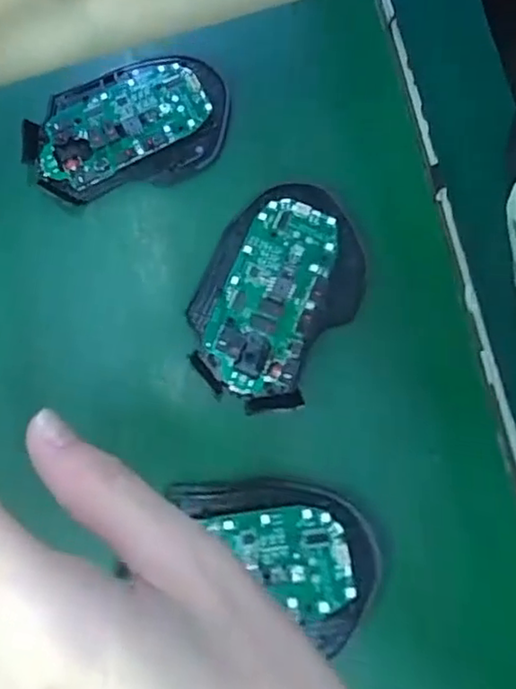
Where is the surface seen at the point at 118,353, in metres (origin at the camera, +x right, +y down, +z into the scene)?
(-0.090, 0.002, 0.380)

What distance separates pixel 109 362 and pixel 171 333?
4.3cm

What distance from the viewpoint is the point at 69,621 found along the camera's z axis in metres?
0.137

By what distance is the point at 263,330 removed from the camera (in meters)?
0.312

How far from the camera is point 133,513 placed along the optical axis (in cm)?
16.6

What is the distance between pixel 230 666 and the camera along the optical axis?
0.480 ft

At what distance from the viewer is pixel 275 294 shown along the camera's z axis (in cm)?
31.4

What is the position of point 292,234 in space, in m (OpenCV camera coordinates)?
(0.016, -0.060, 0.317)

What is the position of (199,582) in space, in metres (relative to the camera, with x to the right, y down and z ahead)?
(-0.016, 0.051, 0.158)

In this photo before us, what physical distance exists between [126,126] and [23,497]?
21.0cm

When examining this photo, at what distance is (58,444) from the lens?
0.173 meters

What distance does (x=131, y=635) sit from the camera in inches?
5.54

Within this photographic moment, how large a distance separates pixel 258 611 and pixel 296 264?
18.7 centimetres

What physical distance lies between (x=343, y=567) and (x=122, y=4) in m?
0.263

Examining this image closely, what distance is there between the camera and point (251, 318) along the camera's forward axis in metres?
0.313

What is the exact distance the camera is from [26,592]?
0.137 m
